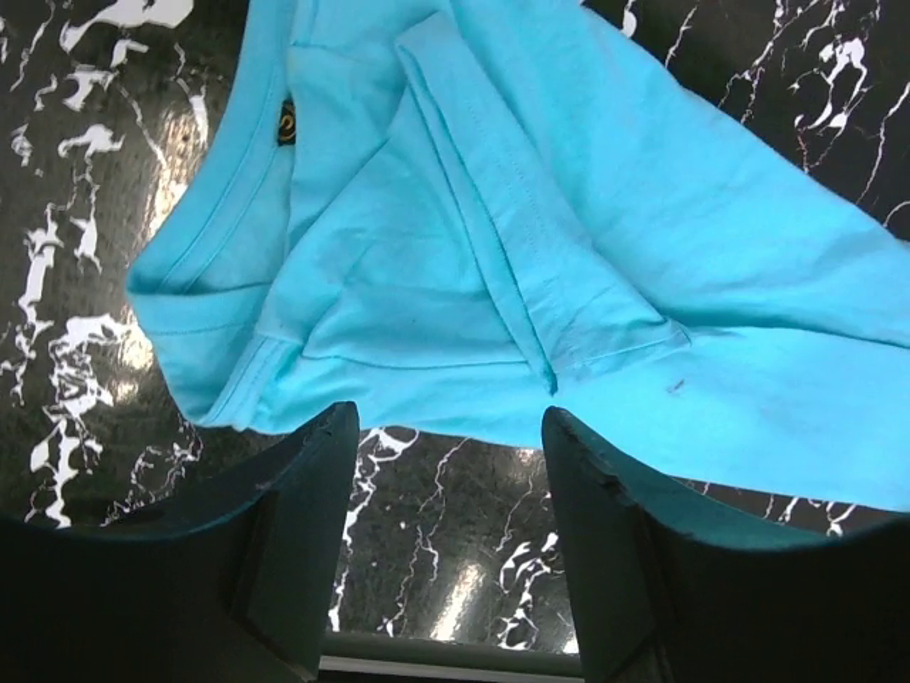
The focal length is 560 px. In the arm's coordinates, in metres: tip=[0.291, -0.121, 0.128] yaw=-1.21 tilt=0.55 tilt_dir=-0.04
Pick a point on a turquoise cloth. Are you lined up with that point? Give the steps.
Turquoise cloth: pixel (506, 226)
Going straight down, the gripper lands at: (396, 305)
Offset right in the image ≈ 0.048 m
Offset up in the image ≈ 0.033 m
Image right, in the arm's axes = (cos(yaw), sin(yaw)) = (cos(-1.21), sin(-1.21)) = (0.353, -0.936)
Image up, in the arm's axes = (-sin(yaw), cos(yaw)) = (0.936, 0.353)
Move = offset right × image right + offset up × image up = 0.048 × (0.353, -0.936) + 0.033 × (0.936, 0.353) = (0.048, -0.033) m
Target = tip + move = (0.291, -0.121) + (0.048, -0.033) = (0.339, -0.154) m
Distance to move = √(0.048² + (-0.033)²) = 0.058 m
Lined up (within 0.02 m)? 0.058 ≥ 0.02, so no
